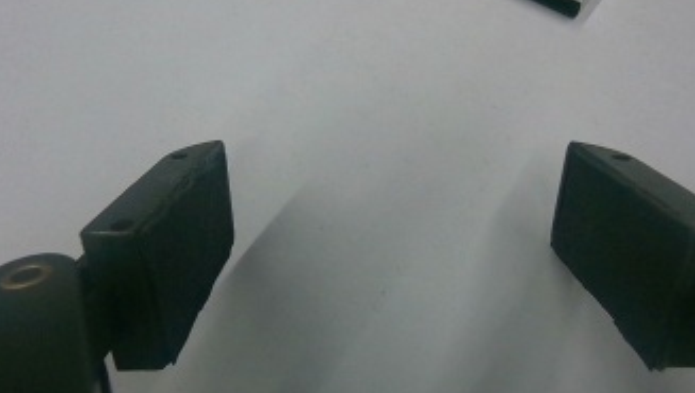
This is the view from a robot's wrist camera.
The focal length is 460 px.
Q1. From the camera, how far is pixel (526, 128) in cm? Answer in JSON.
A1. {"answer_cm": 11.6}

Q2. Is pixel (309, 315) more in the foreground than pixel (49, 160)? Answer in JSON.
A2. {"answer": true}

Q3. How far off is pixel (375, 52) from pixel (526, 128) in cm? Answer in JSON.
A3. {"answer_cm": 4.7}

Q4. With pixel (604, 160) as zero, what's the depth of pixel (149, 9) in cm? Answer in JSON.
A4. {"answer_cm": 6.4}

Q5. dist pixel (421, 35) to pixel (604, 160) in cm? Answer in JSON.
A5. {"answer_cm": 6.9}

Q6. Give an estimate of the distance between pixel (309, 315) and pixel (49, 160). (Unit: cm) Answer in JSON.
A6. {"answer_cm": 8.1}

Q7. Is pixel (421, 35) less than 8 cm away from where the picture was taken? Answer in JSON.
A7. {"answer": false}

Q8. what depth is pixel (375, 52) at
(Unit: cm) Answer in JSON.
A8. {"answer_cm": 13.1}

